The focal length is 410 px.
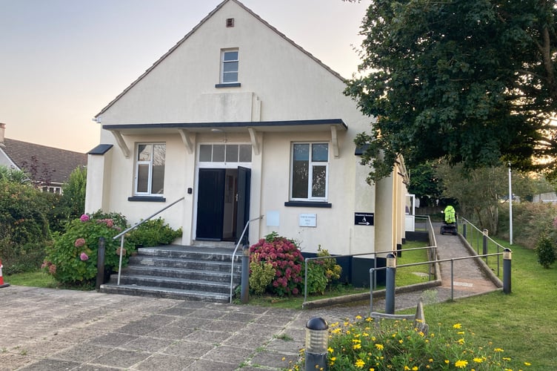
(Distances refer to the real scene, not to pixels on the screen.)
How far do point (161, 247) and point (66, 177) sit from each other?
2295cm

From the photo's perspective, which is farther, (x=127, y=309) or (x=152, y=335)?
(x=127, y=309)

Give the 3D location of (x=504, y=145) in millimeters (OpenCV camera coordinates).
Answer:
(3865, -689, 6922)

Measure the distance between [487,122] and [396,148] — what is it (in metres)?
1.56

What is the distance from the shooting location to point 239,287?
8852mm

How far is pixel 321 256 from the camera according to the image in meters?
10.1

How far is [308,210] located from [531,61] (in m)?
5.90

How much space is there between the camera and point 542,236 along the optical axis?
14.3 m

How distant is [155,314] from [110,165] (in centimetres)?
653

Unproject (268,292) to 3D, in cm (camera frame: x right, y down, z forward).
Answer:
(-22, 240, 908)

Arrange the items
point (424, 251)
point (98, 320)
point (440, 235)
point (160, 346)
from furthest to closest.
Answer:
point (440, 235) → point (424, 251) → point (98, 320) → point (160, 346)

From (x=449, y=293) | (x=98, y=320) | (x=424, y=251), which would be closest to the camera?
(x=98, y=320)

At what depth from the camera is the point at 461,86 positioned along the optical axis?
657 cm

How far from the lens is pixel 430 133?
6.80 m

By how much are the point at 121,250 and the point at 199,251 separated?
188 cm

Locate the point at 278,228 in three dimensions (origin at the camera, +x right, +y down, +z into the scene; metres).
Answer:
(-0.01, 1.16, 11.00)

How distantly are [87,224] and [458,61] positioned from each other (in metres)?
9.22

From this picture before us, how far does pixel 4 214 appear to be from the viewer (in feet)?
43.2

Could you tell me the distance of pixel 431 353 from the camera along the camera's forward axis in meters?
3.85

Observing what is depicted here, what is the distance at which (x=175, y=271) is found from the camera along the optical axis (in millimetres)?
9695

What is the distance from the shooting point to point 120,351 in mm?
5629

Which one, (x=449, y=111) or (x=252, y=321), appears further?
(x=252, y=321)

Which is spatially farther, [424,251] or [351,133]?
[424,251]
